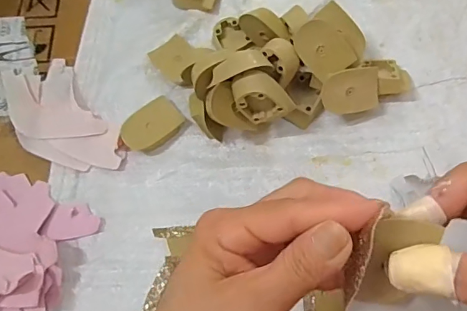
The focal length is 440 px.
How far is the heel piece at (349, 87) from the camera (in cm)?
40.6
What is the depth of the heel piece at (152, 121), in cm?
41.6
